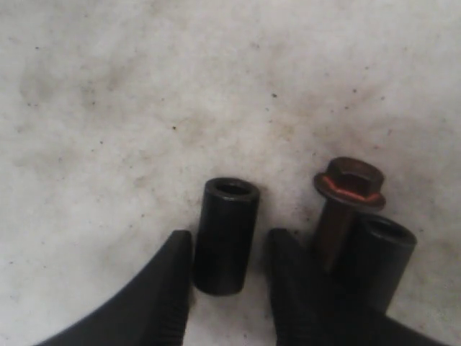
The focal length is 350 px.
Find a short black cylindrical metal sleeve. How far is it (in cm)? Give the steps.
Location: (228, 215)
Opposite edges: (215, 295), (234, 178)
Apparent span = sqrt((234 - 215)^2 + (295 - 178)^2) = 119 px
Actual span ≈ 3.6 cm
Distance = focal length * actual span / apparent span = 350 * 3.6 / 119 = 10.6 cm
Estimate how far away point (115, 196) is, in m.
0.124
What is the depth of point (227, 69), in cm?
10.7
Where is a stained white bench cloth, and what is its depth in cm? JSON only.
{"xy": [109, 109], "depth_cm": 11.6}
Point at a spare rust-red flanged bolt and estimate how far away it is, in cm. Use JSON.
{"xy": [347, 188], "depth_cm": 9.5}
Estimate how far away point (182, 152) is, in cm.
11.6
